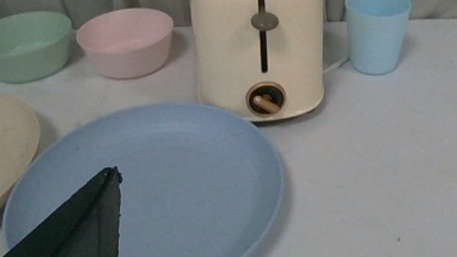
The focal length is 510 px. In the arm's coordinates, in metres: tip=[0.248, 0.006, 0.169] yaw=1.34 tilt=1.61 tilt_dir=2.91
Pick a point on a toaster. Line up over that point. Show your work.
Toaster: at (255, 44)
Spot straight below the gripper: below the image
Gap right in the image ≈ -0.024 m
Gap up in the image ≈ 0.348 m
Image right, in the arm's axes = (cos(yaw), sin(yaw)) = (cos(1.34), sin(1.34)) = (0.229, 0.973)
Image up, in the arm's axes = (-sin(yaw), cos(yaw)) = (-0.973, 0.229)
Move = gap right × image right + gap up × image up = -0.024 × (0.229, 0.973) + 0.348 × (-0.973, 0.229) = (-0.344, 0.056) m
Target = tip + move = (0.248, 0.006) + (-0.344, 0.056) = (-0.096, 0.062) m
Length of the move = √((-0.344)² + 0.056²) = 0.349 m
Lined up before moving (within 0.02 m)? 0.349 ≥ 0.02, so no
